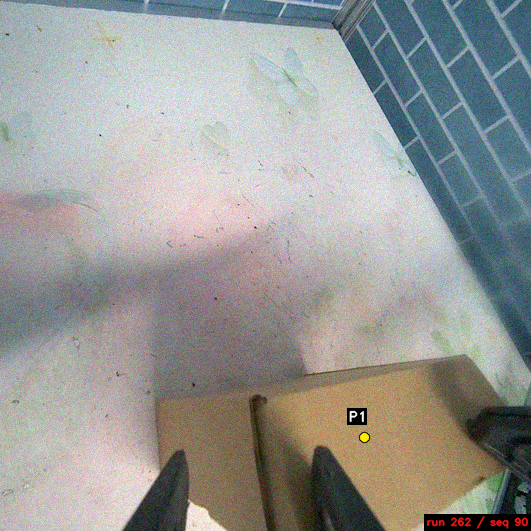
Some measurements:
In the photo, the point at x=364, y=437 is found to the right of the gripper.
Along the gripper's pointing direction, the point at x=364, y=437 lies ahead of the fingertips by 0.6 inches.
